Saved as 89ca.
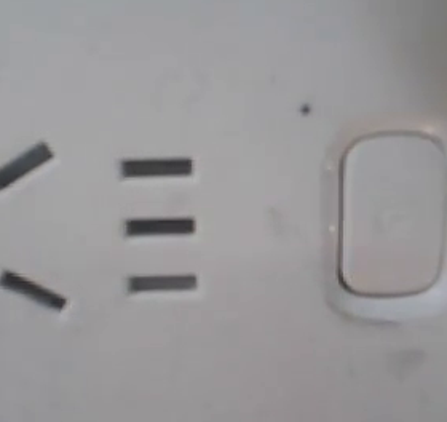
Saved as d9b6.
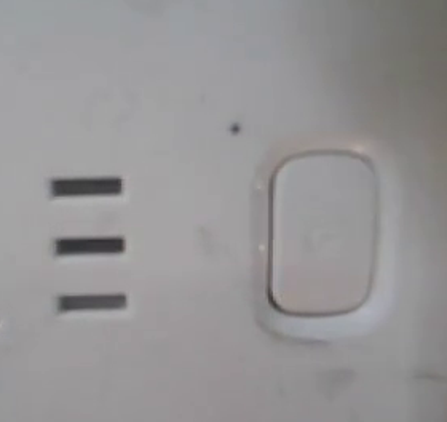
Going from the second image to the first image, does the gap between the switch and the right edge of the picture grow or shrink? shrink
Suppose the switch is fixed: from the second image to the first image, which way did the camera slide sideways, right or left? left
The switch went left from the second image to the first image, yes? no
